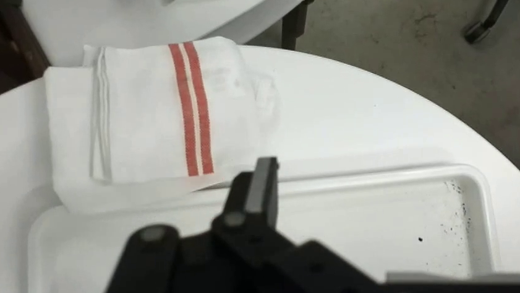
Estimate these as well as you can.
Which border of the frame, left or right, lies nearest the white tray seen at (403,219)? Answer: right
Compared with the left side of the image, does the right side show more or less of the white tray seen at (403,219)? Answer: more
